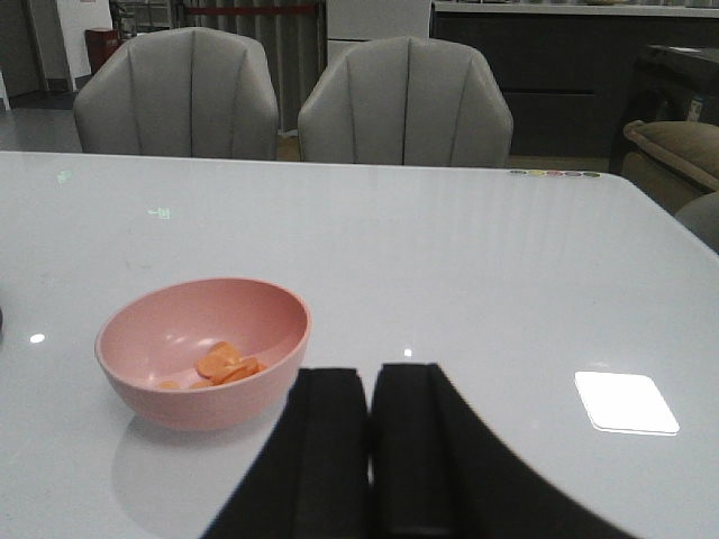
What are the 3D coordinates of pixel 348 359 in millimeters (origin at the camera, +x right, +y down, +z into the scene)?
(-6, 80, 431)

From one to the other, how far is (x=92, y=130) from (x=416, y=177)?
84.3cm

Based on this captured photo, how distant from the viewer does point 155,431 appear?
359 millimetres

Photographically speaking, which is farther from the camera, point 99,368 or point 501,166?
point 501,166

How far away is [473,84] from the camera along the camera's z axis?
48.29 inches

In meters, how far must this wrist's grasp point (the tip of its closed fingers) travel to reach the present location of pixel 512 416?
0.29

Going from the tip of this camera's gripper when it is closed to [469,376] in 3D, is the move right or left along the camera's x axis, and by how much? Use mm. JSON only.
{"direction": "right", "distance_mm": 82}

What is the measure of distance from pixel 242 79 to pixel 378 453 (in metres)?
1.32

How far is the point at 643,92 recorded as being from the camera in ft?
6.36

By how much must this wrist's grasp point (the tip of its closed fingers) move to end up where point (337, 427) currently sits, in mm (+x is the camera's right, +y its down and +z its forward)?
(-6, -4, -27)

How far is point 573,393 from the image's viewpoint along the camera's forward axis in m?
0.40

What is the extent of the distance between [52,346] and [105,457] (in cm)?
14.3

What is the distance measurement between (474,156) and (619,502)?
3.252 feet

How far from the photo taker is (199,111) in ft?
4.49

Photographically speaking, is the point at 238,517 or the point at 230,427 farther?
the point at 230,427

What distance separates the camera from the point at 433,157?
4.259 ft

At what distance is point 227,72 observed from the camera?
1.32 metres

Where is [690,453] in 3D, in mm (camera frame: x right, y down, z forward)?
(212, 125, 354)

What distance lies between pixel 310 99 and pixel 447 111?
313 millimetres

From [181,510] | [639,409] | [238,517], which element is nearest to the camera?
[238,517]

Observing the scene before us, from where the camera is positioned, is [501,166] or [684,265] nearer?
[684,265]

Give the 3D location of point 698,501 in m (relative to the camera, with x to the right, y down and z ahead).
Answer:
(0.197, 0.141, 0.320)

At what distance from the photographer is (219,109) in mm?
1341

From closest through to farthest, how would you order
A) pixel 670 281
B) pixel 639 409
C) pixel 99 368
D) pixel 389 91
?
pixel 639 409
pixel 99 368
pixel 670 281
pixel 389 91

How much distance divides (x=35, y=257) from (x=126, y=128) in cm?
84.1

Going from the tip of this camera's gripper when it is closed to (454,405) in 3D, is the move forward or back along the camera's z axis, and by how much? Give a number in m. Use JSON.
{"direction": "back", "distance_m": 0.021}

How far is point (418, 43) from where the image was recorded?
1309 mm
